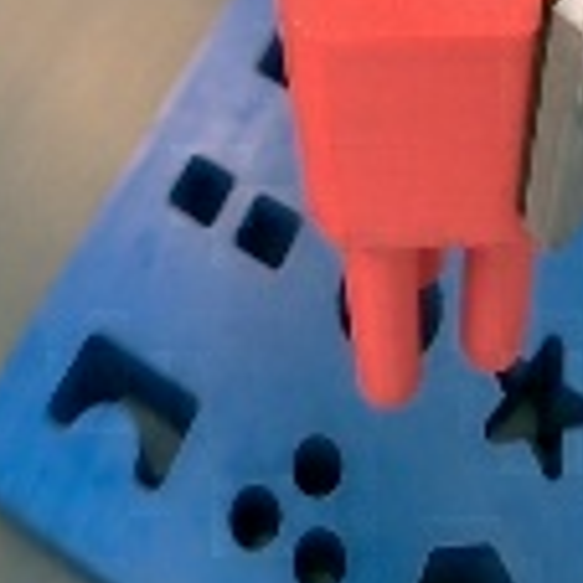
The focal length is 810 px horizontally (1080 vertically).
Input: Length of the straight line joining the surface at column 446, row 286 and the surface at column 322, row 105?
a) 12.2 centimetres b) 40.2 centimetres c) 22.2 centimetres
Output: c
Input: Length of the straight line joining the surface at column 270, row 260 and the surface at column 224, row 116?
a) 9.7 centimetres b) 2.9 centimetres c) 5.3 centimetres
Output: c
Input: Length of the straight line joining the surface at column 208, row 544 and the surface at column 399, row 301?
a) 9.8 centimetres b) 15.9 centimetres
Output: b
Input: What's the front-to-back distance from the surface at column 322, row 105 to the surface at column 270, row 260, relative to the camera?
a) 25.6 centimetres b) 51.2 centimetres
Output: a
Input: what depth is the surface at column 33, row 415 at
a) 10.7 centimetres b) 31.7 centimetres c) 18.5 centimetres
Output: b
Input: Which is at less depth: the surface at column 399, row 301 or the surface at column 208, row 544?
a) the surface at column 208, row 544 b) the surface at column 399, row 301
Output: b
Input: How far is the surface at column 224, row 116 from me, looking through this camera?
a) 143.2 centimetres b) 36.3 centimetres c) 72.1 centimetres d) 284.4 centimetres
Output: b
